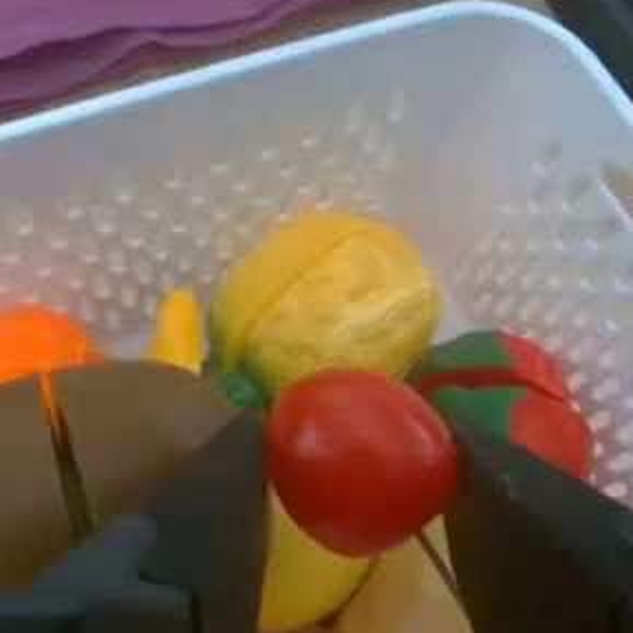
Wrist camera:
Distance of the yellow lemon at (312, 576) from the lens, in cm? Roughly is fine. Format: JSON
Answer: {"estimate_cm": 15}
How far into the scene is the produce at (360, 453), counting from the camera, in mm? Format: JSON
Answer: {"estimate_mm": 93}
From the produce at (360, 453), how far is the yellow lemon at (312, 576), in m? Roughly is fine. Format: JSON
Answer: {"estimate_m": 0.07}
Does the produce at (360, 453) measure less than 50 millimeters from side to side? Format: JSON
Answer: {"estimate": true}
